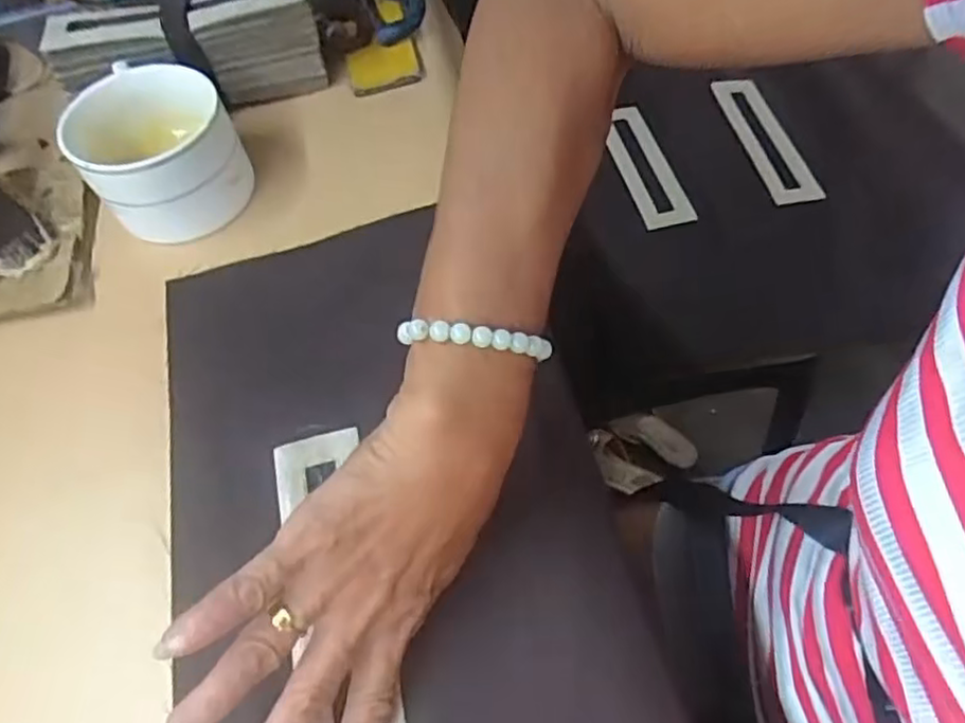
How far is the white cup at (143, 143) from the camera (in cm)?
41.4
